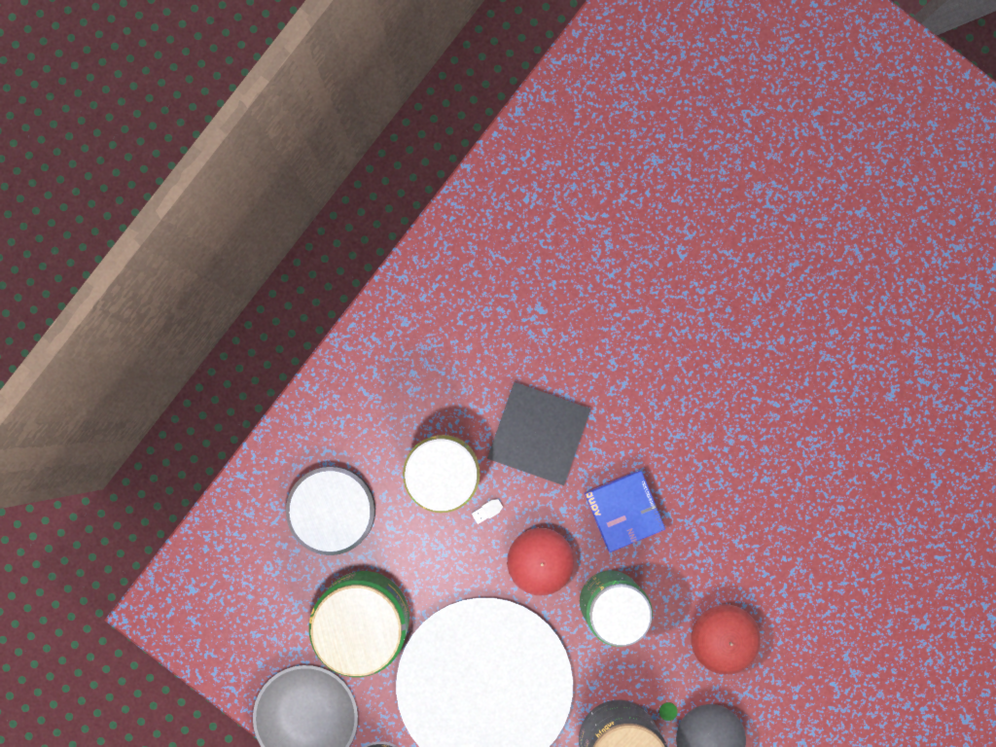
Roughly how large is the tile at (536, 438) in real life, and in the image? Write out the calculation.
Real span ≈ 7.9 cm
Endpoints: (525, 472), (552, 396)
Apparent span = sqrt((552 - 525)^2 + (472 - 396)^2) = 81 px
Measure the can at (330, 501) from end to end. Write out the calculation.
Real span ≈ 8.5 cm
Endpoints: (330, 466), (330, 554)
Apparent span = 554 - 466 = 88 px
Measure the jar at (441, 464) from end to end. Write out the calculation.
Real span ≈ 7.0 cm
Endpoints: (441, 435), (441, 512)
Apparent span = 512 - 435 = 77 px
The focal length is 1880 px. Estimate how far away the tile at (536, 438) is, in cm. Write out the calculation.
Distance = focal length * real span / apparent span = 1880 * 7.9 / 81 = 183.4 cm
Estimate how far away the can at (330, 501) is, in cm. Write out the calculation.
Distance = focal length * real span / apparent span = 1880 * 8.5 / 88 = 181.6 cm
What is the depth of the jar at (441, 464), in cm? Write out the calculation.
Distance = focal length * real span / apparent span = 1880 * 7.0 / 77 = 170.9 cm
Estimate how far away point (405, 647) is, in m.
1.836
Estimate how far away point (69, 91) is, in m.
2.584
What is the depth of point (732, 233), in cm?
185.0
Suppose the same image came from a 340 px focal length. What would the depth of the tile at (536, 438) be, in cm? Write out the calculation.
Distance = focal length * real span / apparent span = 340 * 7.9 / 81 = 33.2 cm
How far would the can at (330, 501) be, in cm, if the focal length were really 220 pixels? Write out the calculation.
Distance = focal length * real span / apparent span = 220 * 8.5 / 88 = 21.2 cm
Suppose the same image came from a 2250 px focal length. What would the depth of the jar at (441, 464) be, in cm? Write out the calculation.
Distance = focal length * real span / apparent span = 2250 * 7.0 / 77 = 204.5 cm
